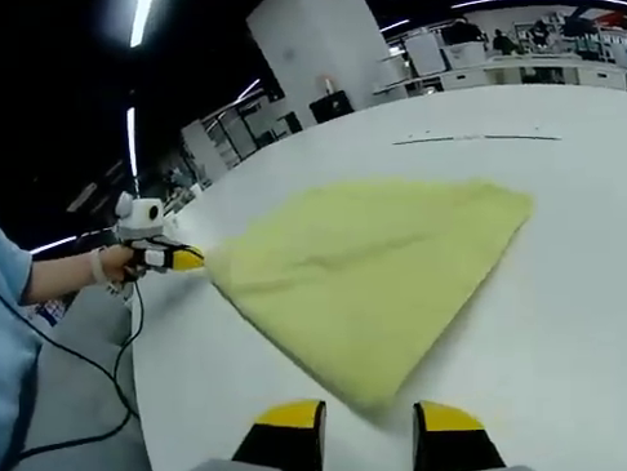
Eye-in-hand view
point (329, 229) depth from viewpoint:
0.30 m.
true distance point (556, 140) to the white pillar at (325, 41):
2.60 m.
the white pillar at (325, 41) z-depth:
2.16 m.
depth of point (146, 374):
0.27 m.
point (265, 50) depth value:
2.83 m.
